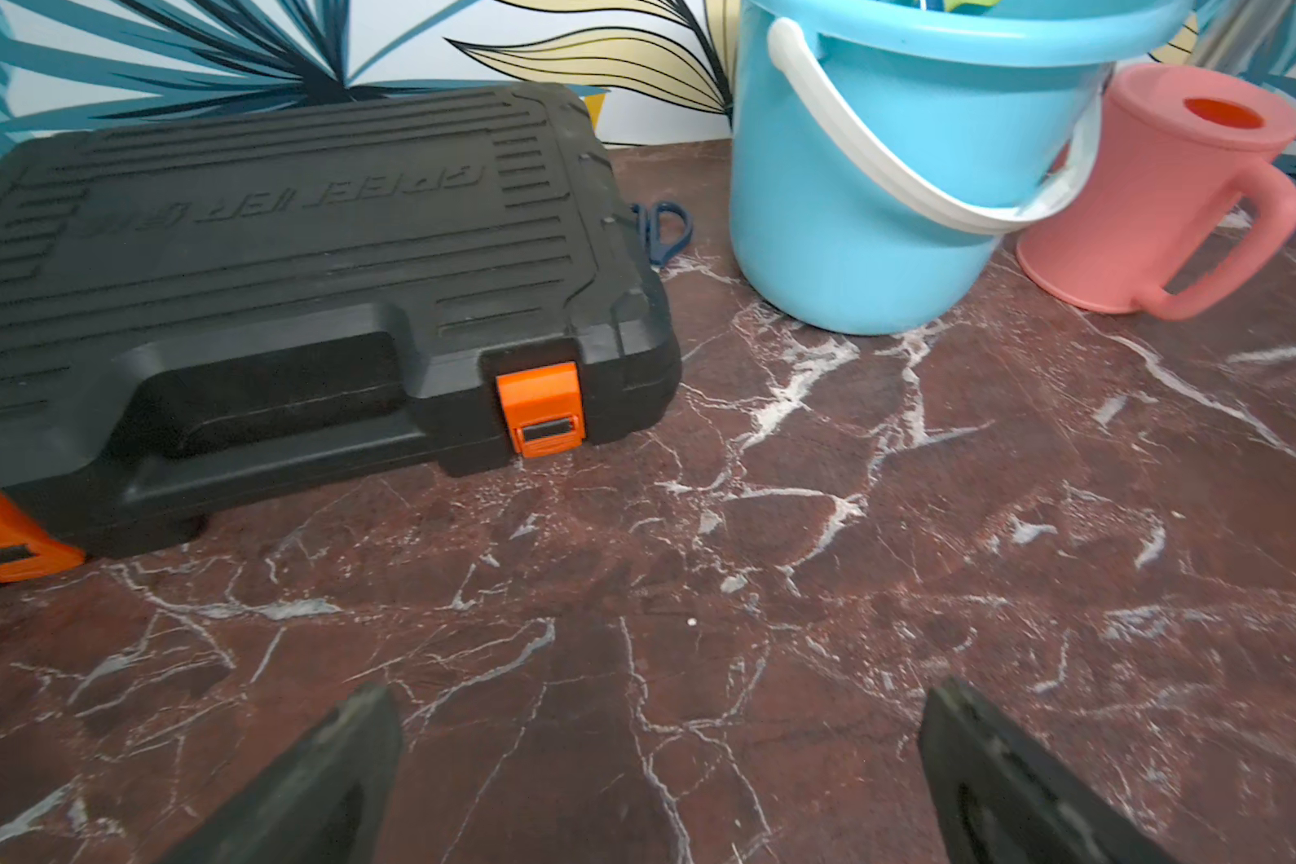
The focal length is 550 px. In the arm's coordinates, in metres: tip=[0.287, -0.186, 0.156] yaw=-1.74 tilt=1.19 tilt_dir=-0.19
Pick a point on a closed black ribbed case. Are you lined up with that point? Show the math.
Closed black ribbed case: pixel (258, 244)
Where the gripper would land if it went straight down: (633, 813)
Gap right in the picture ≈ -0.203 m
Gap up in the picture ≈ 0.217 m
Picture right, in the arm's axes = (cos(yaw), sin(yaw)) = (cos(-1.74), sin(-1.74)) = (-0.168, -0.986)
Picture up, in the arm's axes = (-sin(yaw), cos(yaw)) = (0.986, -0.168)
Move = gap right × picture right + gap up × picture up = -0.203 × (-0.168, -0.986) + 0.217 × (0.986, -0.168) = (0.248, 0.164) m
Goal = tip + move = (0.287, -0.186) + (0.248, 0.164) = (0.535, -0.022) m
Length of the move = √(0.248² + 0.164²) = 0.297 m
Lined up (within 0.02 m)? 0.297 ≥ 0.02, so no
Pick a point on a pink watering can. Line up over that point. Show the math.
Pink watering can: pixel (1122, 216)
Where the gripper would land if it went straight down: (633, 813)
Gap right in the picture ≈ 0.296 m
Gap up in the picture ≈ 0.278 m
Picture right, in the arm's axes = (cos(yaw), sin(yaw)) = (cos(-1.74), sin(-1.74)) = (-0.168, -0.986)
Picture up, in the arm's axes = (-sin(yaw), cos(yaw)) = (0.986, -0.168)
Move = gap right × picture right + gap up × picture up = 0.296 × (-0.168, -0.986) + 0.278 × (0.986, -0.168) = (0.224, -0.339) m
Goal = tip + move = (0.287, -0.186) + (0.224, -0.339) = (0.511, -0.525) m
Length of the move = √(0.224² + (-0.339)²) = 0.406 m
Already lined up (within 0.02 m)? 0.406 ≥ 0.02, so no
